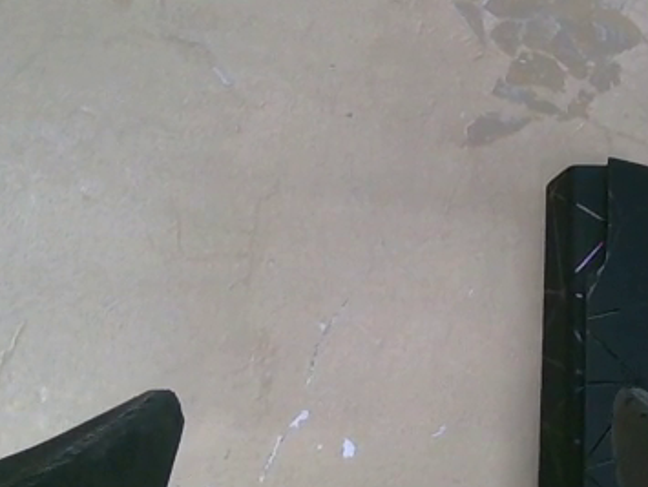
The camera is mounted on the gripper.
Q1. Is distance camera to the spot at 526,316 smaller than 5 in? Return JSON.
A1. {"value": false}

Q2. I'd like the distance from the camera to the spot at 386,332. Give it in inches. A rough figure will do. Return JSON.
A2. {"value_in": 11}

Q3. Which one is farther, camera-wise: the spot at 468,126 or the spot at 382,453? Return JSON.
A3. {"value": "spot at 468,126"}

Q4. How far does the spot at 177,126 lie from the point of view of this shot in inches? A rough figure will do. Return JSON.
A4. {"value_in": 12}

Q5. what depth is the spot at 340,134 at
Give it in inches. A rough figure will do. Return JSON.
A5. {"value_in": 12}

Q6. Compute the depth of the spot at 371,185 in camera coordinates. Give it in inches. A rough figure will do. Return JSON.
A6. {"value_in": 12}

